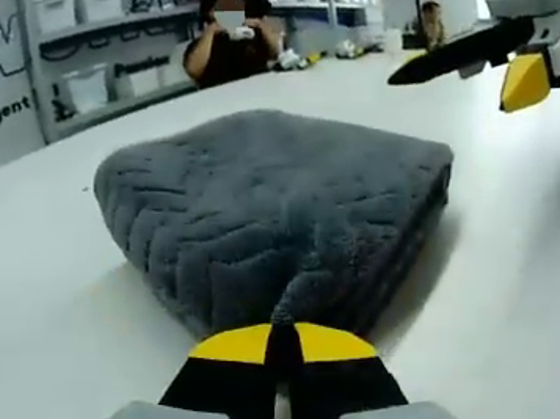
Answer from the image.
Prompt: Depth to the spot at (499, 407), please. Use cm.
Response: Around 9.3 cm.

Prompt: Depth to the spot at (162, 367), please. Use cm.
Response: Around 14.3 cm.

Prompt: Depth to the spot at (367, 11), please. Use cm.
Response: Around 423.3 cm.

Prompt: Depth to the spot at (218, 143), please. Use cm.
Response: Around 20.8 cm.

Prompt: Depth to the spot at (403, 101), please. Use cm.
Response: Around 53.8 cm.

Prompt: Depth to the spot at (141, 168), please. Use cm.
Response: Around 18.0 cm.

